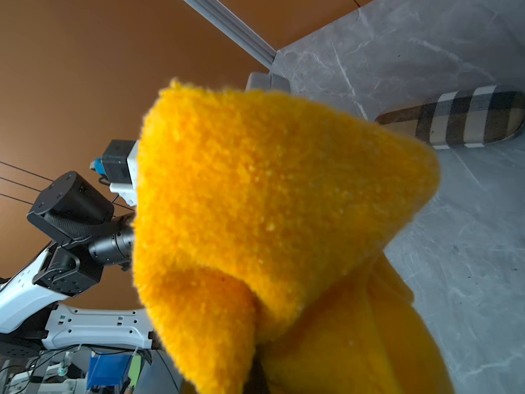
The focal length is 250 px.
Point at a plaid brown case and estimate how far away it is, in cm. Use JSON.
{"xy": [472, 118], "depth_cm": 28.2}
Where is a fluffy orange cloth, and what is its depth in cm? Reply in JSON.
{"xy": [280, 189], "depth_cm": 5.7}
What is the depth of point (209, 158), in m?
0.056
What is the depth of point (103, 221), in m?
0.316
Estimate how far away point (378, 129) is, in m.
0.062
